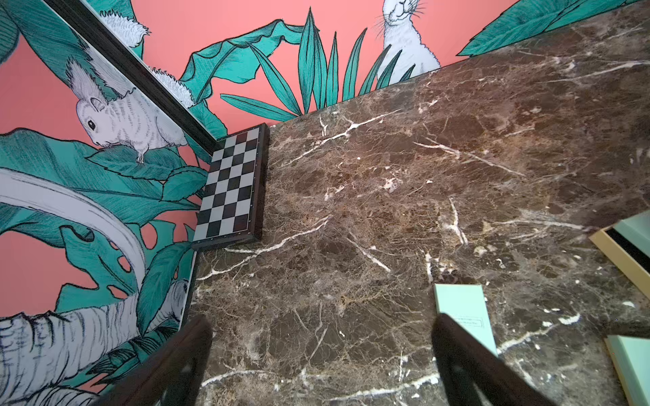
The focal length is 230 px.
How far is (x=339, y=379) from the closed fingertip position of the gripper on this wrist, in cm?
27.2

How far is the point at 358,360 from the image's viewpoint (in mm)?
304

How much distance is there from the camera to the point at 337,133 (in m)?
0.512

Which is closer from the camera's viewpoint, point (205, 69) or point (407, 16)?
point (407, 16)

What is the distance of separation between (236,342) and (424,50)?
0.651 meters

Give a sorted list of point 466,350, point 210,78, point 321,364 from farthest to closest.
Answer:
1. point 210,78
2. point 321,364
3. point 466,350

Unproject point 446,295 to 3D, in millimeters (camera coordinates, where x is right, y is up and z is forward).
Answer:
(158, -114, 281)

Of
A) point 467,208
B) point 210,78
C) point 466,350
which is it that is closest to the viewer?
point 466,350

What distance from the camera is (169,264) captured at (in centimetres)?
47.6

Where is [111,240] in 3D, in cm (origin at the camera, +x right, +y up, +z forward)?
(-34.9, -6.8, 38.3)

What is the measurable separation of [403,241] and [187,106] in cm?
57.9

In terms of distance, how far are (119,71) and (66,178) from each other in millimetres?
244

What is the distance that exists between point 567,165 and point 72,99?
774mm

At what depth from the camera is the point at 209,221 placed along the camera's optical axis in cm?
47.4

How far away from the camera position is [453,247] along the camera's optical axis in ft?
1.079

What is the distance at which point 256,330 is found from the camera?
367 millimetres

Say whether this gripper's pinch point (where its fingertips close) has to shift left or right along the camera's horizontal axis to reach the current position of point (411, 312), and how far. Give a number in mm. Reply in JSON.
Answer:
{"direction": "right", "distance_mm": 125}

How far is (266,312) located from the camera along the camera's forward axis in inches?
14.78

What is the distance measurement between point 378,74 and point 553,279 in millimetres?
470

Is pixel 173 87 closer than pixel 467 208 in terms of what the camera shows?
No

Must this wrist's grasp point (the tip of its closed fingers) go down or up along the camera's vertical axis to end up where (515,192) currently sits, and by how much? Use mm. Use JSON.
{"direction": "up", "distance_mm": 57}

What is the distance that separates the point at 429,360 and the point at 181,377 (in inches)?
11.81

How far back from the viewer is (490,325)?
0.276 meters

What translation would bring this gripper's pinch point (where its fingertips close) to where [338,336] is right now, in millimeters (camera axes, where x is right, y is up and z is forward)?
(28, -136, 229)

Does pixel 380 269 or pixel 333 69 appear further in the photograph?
pixel 333 69

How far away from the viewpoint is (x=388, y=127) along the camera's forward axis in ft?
1.546

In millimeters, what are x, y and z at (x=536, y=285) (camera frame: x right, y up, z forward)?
(266, -102, 279)
